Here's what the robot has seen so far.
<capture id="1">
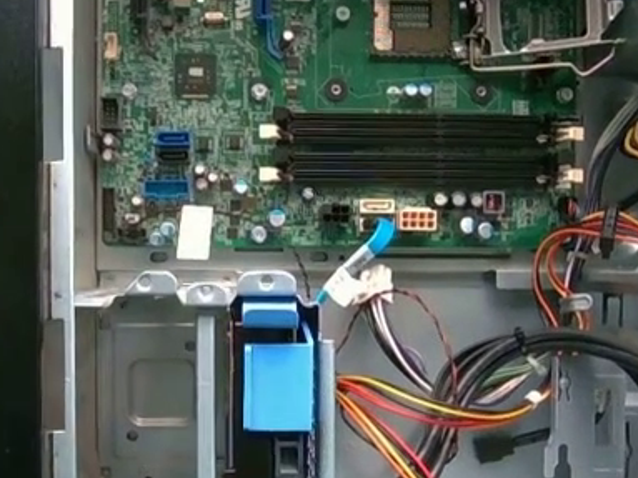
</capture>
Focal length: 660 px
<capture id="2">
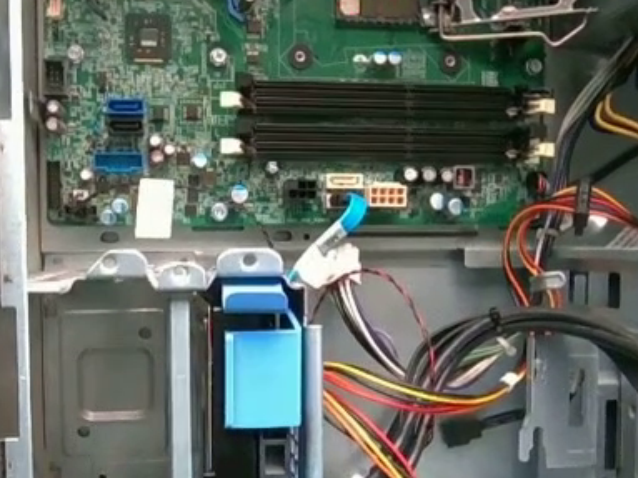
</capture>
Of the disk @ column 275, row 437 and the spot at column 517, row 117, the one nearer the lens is the disk @ column 275, row 437.
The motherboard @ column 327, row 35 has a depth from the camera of 322 mm.
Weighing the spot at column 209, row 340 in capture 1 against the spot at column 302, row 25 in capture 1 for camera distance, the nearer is the spot at column 209, row 340 in capture 1.
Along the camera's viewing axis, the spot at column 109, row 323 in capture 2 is 310 mm out.
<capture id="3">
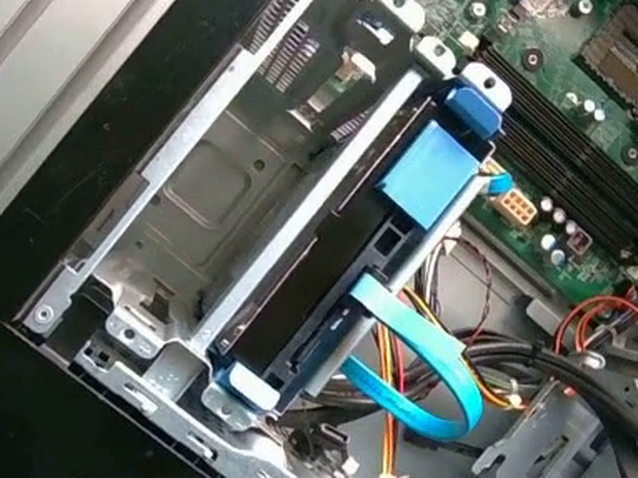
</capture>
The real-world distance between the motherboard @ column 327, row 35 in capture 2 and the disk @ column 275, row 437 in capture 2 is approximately 209 mm.
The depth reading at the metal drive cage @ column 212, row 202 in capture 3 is 341 mm.
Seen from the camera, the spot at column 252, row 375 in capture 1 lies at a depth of 194 mm.
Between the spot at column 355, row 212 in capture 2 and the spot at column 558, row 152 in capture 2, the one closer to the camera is the spot at column 355, row 212 in capture 2.
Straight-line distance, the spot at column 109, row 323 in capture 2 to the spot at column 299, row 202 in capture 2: 109 mm.
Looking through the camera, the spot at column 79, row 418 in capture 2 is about 306 mm away.
